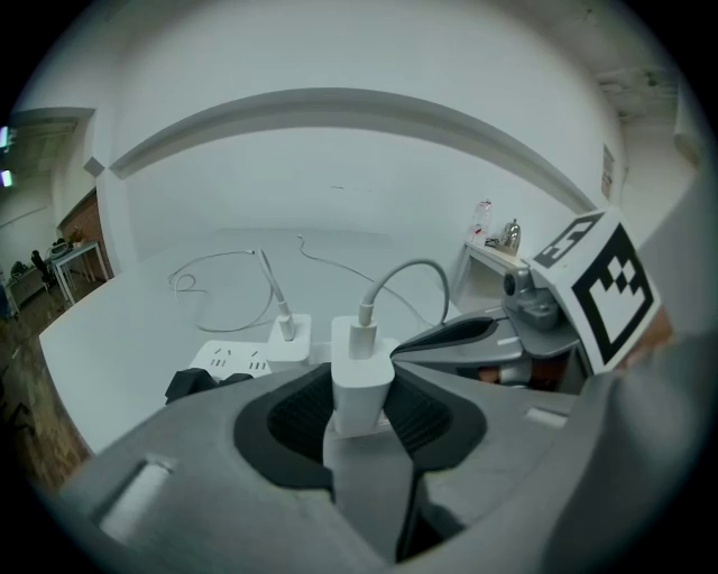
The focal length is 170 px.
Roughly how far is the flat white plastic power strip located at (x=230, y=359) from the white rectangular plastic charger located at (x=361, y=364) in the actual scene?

distance from the flat white plastic power strip located at (x=230, y=359) to the white rectangular plastic charger located at (x=361, y=364) is roughly 0.146 m

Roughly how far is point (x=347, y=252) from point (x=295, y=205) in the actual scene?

distance from point (x=347, y=252) to point (x=295, y=205) is roughly 0.638 m

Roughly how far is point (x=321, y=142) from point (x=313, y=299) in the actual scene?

distance from point (x=321, y=142) to point (x=313, y=299) is roughly 0.977 m

